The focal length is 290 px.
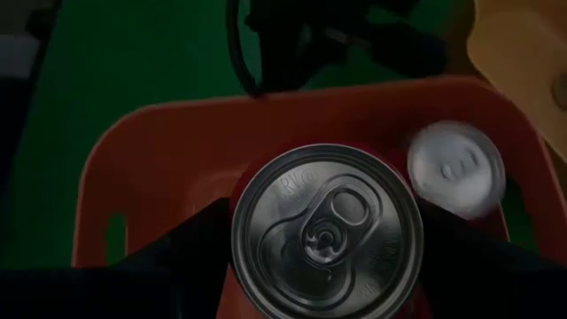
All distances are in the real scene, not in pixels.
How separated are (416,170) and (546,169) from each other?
0.079 metres

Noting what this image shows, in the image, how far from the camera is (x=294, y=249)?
0.084 metres

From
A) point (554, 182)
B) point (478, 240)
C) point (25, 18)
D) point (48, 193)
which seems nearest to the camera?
point (478, 240)

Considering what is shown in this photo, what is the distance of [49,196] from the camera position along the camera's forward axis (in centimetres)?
30.2

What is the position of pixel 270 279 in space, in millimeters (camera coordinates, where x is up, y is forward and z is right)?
(-34, 82, -4)

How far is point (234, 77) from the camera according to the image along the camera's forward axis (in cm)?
33.0

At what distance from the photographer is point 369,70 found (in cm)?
31.9

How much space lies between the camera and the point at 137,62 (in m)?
0.342

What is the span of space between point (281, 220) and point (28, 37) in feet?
1.498

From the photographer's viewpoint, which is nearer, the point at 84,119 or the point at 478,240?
the point at 478,240

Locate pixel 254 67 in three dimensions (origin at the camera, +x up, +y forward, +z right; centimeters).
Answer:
(10.6, 32.8, -3.4)

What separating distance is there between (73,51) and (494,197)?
44.8cm

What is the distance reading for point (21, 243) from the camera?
11.45 inches

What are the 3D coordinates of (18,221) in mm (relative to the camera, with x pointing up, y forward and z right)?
(-63, 296, -276)

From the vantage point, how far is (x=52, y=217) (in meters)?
0.296

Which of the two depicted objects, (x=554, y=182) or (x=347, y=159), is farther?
(x=554, y=182)

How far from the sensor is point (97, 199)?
7.47 inches

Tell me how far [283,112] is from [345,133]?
50 mm

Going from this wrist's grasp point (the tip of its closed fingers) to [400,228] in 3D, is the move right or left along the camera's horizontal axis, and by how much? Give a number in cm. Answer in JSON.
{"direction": "right", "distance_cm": 2.3}

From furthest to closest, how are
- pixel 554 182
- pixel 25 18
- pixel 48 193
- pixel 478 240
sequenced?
pixel 25 18 → pixel 48 193 → pixel 554 182 → pixel 478 240

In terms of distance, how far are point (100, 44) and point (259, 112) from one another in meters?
0.272

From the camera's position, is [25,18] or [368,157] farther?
[25,18]

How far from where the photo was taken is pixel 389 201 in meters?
0.086

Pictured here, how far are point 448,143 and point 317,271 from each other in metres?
0.122

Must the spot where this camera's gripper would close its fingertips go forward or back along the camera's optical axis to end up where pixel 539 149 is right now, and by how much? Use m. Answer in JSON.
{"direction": "forward", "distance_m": 0.057}

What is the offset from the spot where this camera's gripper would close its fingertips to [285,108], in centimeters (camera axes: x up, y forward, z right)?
(5.6, 9.8, -1.0)

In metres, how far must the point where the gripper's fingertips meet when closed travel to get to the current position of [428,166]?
0.087
